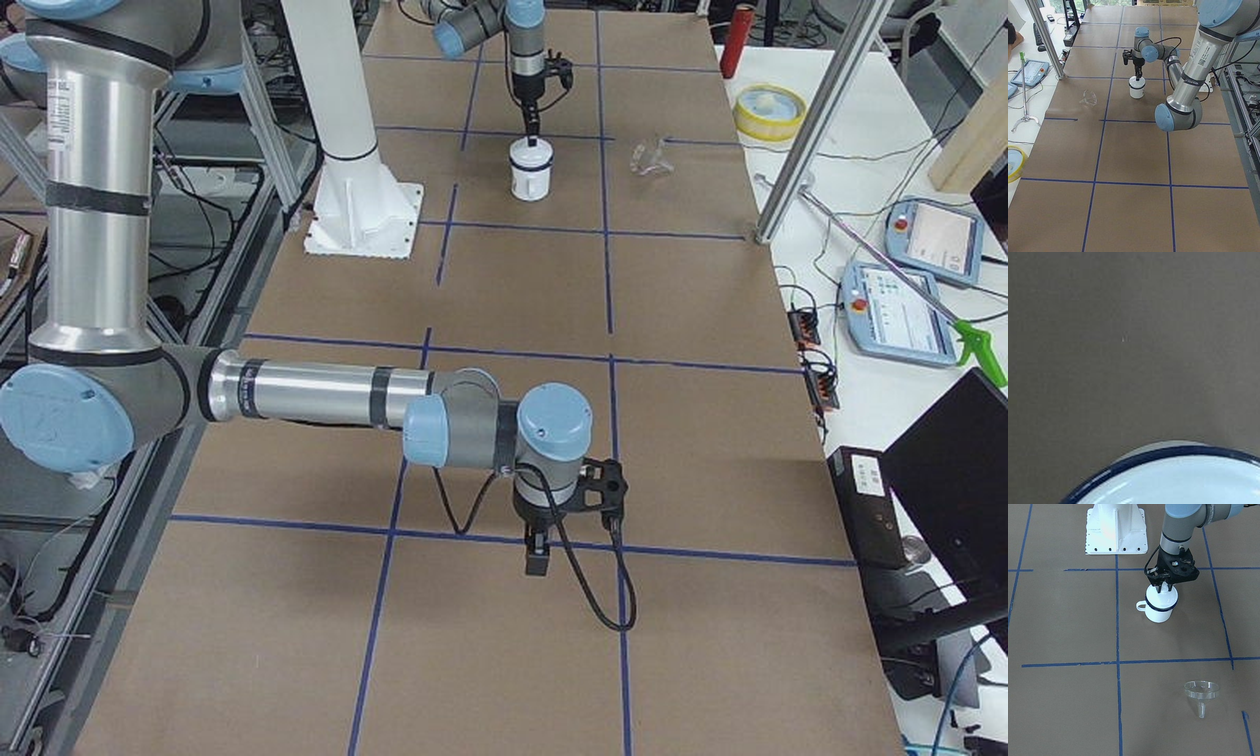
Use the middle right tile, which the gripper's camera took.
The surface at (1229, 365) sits 11 in from the camera.
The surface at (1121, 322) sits 11 in from the camera.
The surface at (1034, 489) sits 11 in from the camera.
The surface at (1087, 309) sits 11 in from the camera.
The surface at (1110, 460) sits 11 in from the camera.
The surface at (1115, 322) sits 11 in from the camera.
